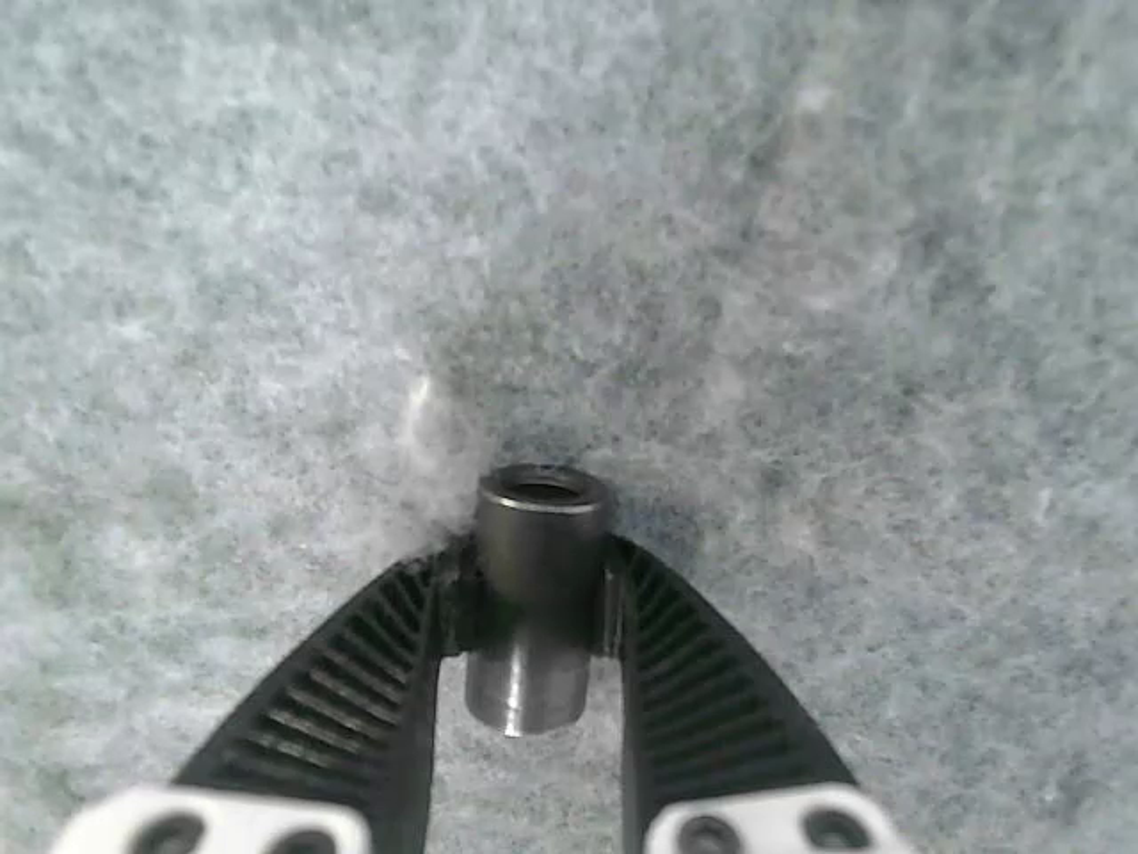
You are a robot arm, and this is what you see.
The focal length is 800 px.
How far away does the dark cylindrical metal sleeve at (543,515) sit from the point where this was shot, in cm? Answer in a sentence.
In camera coordinates, the dark cylindrical metal sleeve at (543,515) has a depth of 10.4 cm.
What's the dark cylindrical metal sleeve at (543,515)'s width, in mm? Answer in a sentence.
Width-wise, the dark cylindrical metal sleeve at (543,515) comes in at 15 mm.
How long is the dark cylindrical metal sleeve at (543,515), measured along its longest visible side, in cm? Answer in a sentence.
End to end, the dark cylindrical metal sleeve at (543,515) spans about 3.7 cm.
